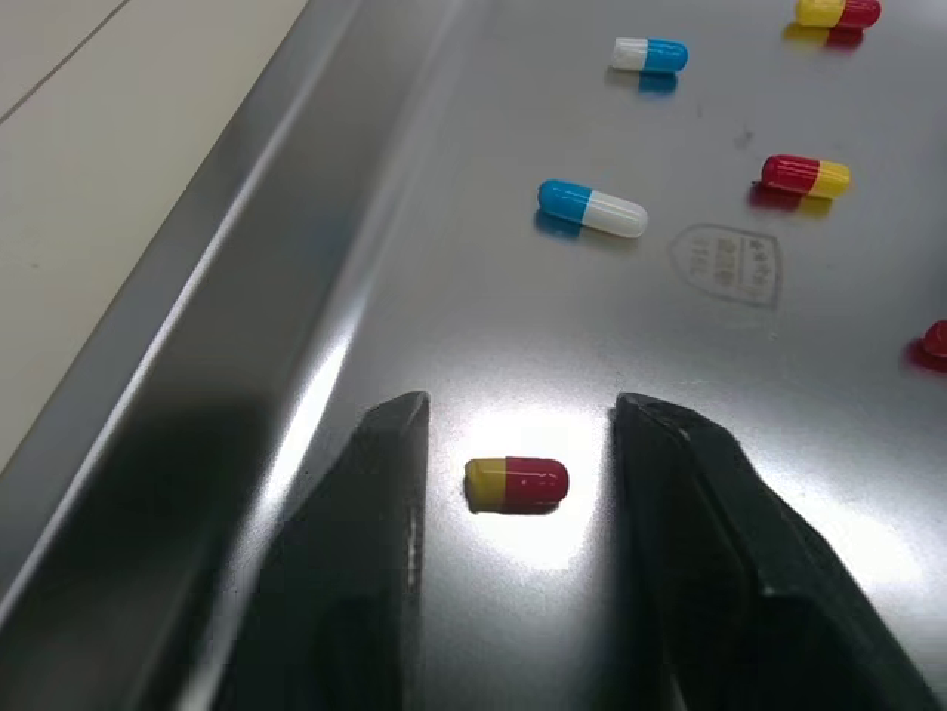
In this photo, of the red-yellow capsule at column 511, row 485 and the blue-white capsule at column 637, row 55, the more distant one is the blue-white capsule.
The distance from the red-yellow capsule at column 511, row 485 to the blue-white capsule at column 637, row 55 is 11 cm.
